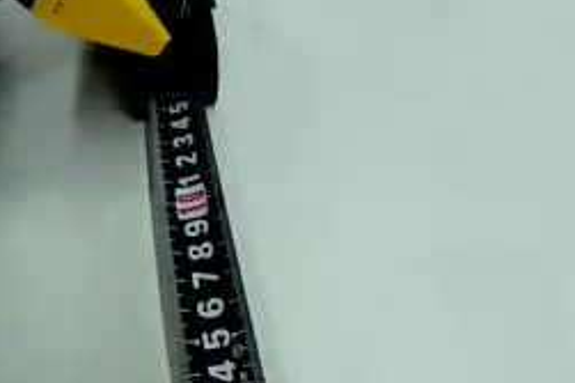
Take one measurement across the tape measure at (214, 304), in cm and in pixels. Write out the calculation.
True size ≈ 2.4 cm
Edge pixels: (166, 316), (244, 298)
Apparent size = √((244 − 166)² + (316 − 298)²) = 80 px
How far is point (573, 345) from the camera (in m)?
0.139
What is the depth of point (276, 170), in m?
0.183
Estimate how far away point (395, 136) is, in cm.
18.9
